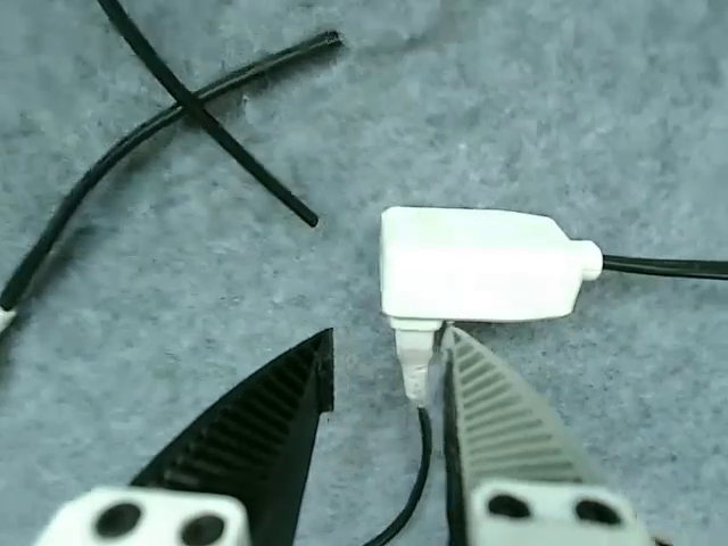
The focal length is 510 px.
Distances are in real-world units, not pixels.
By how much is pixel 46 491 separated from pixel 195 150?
6.09 inches

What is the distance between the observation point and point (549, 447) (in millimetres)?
87

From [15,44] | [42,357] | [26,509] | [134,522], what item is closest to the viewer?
[134,522]

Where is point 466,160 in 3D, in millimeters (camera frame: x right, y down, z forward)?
(28, -30, 137)

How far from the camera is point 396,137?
5.28 inches

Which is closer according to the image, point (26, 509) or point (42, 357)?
point (42, 357)

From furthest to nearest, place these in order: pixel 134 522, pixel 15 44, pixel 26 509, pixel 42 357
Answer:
pixel 26 509 > pixel 42 357 > pixel 15 44 > pixel 134 522

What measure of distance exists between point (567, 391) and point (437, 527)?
8.1cm

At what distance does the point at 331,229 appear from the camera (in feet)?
0.481

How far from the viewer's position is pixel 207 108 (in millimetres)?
130

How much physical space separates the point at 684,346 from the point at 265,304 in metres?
0.136

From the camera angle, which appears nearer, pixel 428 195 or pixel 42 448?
pixel 428 195

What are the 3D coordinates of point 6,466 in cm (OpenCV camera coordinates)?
(-13.4, 7.3, 19.2)

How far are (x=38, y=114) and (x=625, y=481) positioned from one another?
8.99 inches

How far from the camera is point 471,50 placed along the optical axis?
12.4 cm

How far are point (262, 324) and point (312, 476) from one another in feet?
0.229

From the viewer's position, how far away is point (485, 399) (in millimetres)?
101

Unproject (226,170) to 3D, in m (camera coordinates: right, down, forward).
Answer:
(-0.037, -0.028, 0.138)

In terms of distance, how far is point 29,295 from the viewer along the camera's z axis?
157 millimetres

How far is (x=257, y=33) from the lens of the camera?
0.122 meters

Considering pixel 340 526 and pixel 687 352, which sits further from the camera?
pixel 340 526

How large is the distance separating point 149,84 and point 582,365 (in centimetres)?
15.4

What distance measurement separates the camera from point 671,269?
14.4 centimetres
